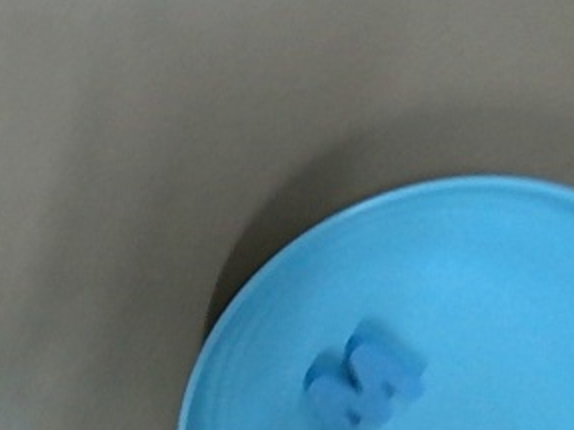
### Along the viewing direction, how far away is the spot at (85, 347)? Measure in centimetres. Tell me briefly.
The spot at (85, 347) sits 27.6 centimeters from the camera.

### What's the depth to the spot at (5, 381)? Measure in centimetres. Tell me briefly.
Looking through the camera, the spot at (5, 381) is about 27.5 centimeters away.

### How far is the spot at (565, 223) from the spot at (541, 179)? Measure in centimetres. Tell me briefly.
Straight-line distance, the spot at (565, 223) to the spot at (541, 179): 1.8 centimeters.

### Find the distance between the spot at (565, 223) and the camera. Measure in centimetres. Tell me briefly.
The z-distance from the camera to the spot at (565, 223) is 27.8 centimeters.

